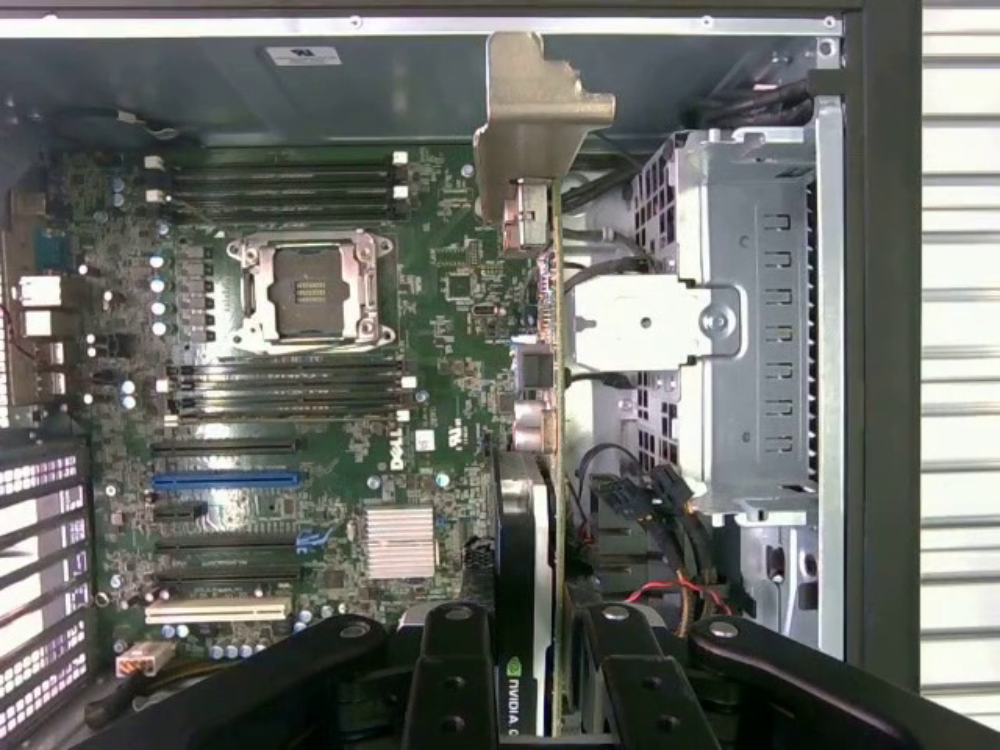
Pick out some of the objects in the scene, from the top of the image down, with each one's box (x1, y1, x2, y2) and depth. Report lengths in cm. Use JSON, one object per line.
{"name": "black power cable", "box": [702, 80, 809, 120], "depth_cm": 27.1}
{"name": "black power cable", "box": [706, 100, 814, 128], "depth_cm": 27.1}
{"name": "green motherboard", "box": [45, 145, 531, 658], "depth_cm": 38.5}
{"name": "black power cable", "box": [561, 164, 638, 214], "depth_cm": 40.1}
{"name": "black power cable", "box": [562, 228, 648, 256], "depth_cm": 40.5}
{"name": "black power cable", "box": [564, 256, 650, 294], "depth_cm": 32.5}
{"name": "black power cable", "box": [564, 369, 634, 389], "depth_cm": 40.0}
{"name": "silver heatsink", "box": [364, 506, 436, 580], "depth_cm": 38.7}
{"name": "black power cable", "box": [83, 662, 233, 731], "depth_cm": 32.6}

